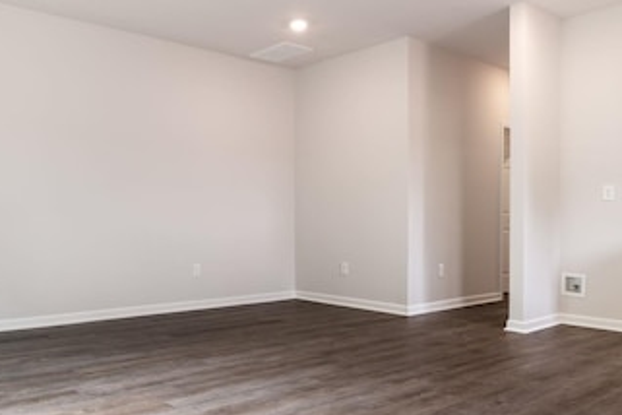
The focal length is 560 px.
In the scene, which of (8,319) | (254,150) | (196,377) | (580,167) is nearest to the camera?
(196,377)

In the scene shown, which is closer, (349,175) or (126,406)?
(126,406)

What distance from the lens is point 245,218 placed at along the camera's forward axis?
616 cm

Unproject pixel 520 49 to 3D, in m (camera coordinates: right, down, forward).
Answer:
(1.68, -1.30, 4.93)

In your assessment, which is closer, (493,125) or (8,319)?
(8,319)

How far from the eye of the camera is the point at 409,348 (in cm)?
416

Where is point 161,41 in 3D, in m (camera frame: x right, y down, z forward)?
(-1.50, -1.65, 5.44)

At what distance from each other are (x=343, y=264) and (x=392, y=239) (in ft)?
2.29

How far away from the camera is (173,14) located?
15.6 feet

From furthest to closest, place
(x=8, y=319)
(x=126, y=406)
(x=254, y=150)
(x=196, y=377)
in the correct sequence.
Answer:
(x=254, y=150), (x=8, y=319), (x=196, y=377), (x=126, y=406)

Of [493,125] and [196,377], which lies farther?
[493,125]

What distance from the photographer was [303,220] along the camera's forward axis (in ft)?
21.5

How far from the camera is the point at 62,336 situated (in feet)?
13.7

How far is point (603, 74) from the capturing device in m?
5.14

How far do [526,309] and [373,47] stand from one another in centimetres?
291

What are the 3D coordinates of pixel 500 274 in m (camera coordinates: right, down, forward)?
(2.13, 0.78, 6.85)

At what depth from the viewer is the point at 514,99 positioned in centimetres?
499

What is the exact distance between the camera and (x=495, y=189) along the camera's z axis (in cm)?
671

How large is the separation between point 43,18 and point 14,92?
71 cm

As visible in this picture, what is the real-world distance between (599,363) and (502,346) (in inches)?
24.6

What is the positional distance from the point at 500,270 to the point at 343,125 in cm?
253

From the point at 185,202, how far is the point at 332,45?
2200 millimetres

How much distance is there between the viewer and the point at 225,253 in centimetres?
596
